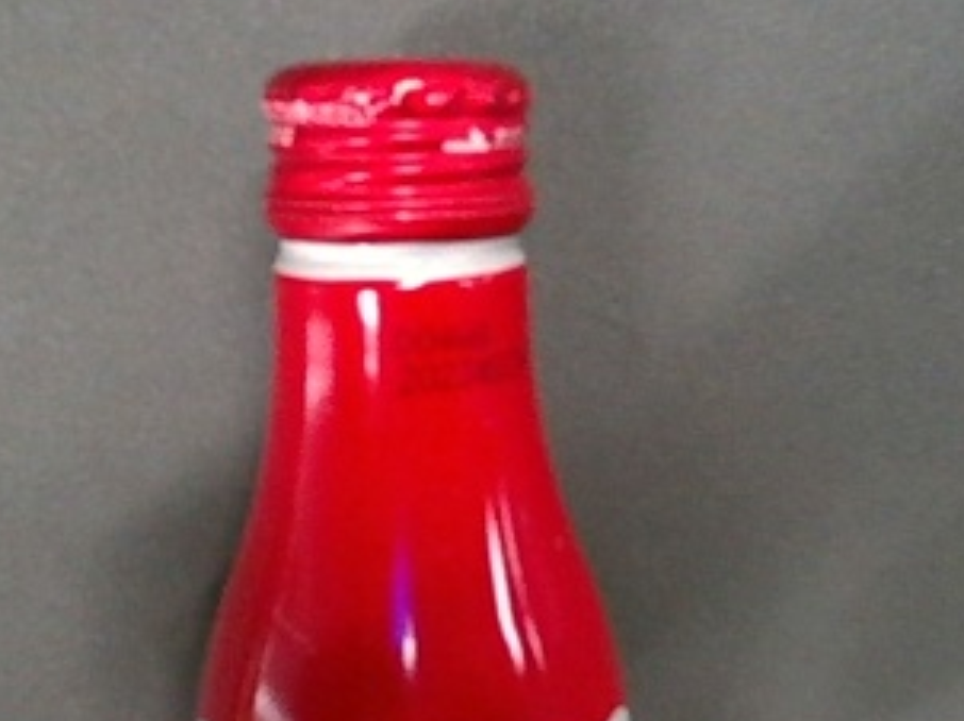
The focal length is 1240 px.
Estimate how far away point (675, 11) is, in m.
0.150
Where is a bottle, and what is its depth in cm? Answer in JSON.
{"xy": [406, 697], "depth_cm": 11.7}
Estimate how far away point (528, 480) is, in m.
0.125
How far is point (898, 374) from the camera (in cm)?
16.2
